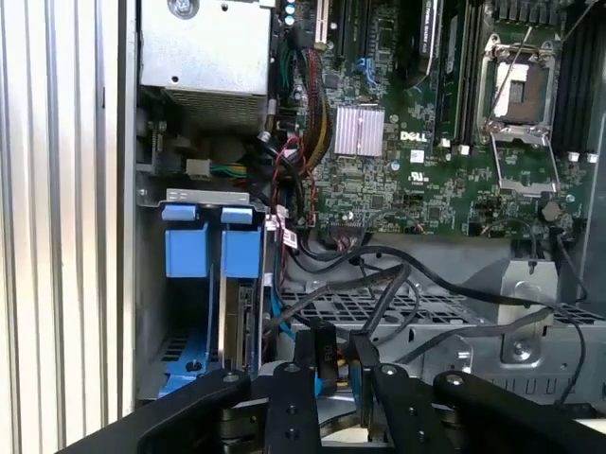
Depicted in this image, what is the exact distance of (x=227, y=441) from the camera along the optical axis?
99 mm

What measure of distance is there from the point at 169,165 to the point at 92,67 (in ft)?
0.633

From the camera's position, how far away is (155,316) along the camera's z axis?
0.827 feet

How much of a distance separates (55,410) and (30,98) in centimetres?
28.7

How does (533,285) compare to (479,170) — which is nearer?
(533,285)

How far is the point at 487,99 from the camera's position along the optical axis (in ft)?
1.164

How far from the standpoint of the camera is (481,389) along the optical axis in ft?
0.322

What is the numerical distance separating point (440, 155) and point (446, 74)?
7.3 cm

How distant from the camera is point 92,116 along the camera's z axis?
1.089 feet

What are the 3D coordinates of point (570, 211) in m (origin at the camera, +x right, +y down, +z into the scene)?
(0.275, -0.021, 0.380)

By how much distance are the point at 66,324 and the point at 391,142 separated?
1.139ft

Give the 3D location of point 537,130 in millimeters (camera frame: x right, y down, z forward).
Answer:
(230, -99, 363)

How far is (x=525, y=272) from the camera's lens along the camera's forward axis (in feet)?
0.969

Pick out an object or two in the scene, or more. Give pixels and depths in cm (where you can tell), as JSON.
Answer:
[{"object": "disk", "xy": [244, 323], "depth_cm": 21.7}, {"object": "grey drive cage", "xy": [398, 306], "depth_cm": 32.9}, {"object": "black wire connector", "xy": [329, 353]}]

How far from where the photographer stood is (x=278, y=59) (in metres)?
0.290

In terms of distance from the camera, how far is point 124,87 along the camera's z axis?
17.8 cm

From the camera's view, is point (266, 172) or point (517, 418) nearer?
point (517, 418)

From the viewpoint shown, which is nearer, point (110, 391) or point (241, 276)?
point (241, 276)
